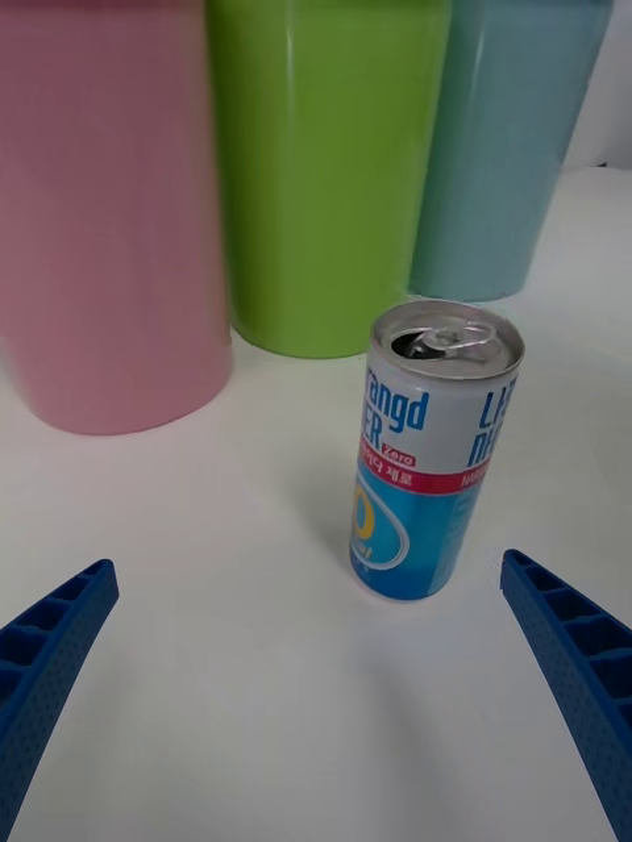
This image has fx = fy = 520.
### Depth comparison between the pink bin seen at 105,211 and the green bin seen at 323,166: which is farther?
The green bin.

